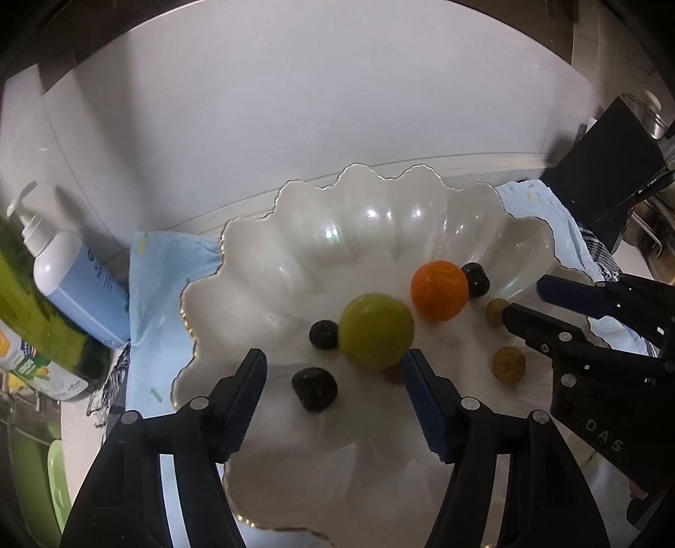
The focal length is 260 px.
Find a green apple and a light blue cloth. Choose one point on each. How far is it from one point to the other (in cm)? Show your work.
Green apple: at (376, 331), depth ≈ 14.1 cm
Light blue cloth: at (160, 270), depth ≈ 19.6 cm
Gap in the image plane ≈ 18.4 cm
Depth gap = 19.6 − 14.1 = 5.5 cm
Distance = √(gap in the image plane² + depth gap²) = √(18.4² + 5.5²) = 19.2 cm
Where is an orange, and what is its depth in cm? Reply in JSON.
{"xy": [440, 289], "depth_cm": 16.9}
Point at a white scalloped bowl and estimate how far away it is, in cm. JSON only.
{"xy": [379, 219], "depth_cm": 22.5}
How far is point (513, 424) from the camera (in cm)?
6.3
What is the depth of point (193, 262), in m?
0.214
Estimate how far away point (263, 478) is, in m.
0.097
